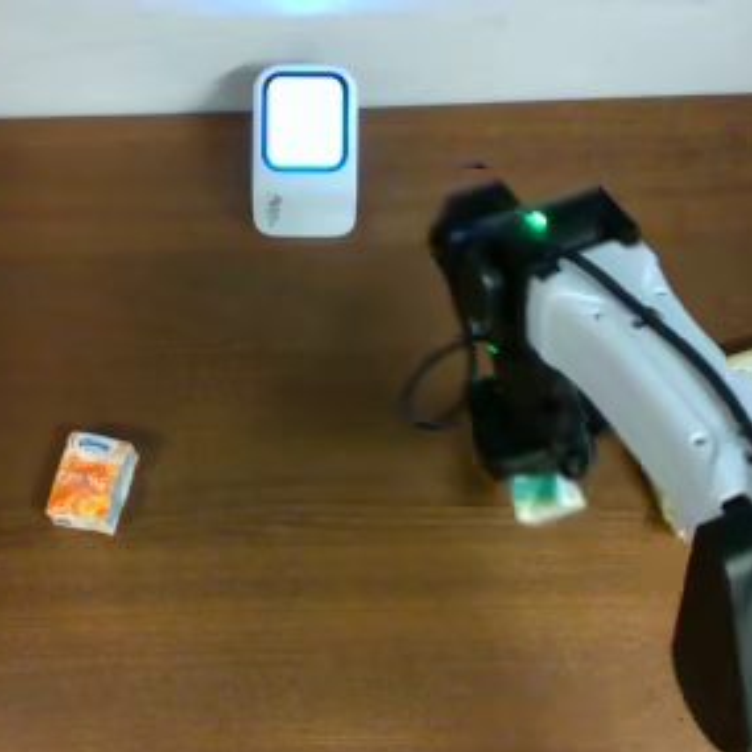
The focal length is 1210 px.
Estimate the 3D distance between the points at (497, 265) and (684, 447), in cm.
16.2
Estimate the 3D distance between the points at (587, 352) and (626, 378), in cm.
3.6
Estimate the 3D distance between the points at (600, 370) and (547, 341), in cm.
4.4
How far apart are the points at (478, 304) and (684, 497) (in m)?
0.171
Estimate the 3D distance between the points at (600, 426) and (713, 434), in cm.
25.0
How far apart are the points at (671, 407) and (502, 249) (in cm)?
14.6
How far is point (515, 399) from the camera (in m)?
0.746
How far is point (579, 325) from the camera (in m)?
0.603
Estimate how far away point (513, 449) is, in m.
0.791
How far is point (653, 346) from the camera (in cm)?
57.1
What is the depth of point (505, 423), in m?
0.802
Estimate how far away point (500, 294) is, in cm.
65.1
